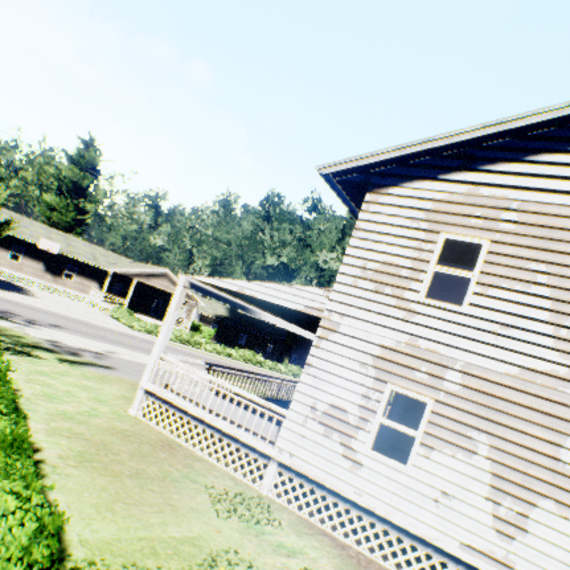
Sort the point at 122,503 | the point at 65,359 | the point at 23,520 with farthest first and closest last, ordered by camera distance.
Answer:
the point at 65,359 > the point at 122,503 > the point at 23,520

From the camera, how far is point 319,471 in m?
9.07

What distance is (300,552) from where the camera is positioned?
7302mm

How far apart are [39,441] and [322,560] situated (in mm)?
6078

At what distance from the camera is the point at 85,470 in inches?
307

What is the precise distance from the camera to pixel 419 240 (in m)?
9.59

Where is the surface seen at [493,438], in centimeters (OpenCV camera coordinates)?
(398, 293, 759)

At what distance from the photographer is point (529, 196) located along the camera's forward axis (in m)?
8.70

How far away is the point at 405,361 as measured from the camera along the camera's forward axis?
29.2 feet

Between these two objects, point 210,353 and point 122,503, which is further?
point 210,353

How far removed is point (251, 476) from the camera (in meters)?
9.95

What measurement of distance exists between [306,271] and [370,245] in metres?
37.4

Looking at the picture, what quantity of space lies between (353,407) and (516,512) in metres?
3.64

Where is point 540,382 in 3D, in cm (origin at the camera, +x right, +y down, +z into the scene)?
(476, 184, 753)

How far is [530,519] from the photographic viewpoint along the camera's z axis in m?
6.90

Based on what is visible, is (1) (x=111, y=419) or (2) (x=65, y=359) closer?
(1) (x=111, y=419)

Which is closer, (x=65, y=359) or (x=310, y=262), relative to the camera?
(x=65, y=359)

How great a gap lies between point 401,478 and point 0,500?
7.22m

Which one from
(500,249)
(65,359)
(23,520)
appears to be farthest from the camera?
(65,359)

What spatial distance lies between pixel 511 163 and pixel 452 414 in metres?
5.41

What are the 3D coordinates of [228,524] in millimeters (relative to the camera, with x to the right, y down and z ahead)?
(-1064, 4487, 7476)

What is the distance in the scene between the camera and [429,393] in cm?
844

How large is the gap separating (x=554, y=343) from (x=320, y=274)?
142 feet
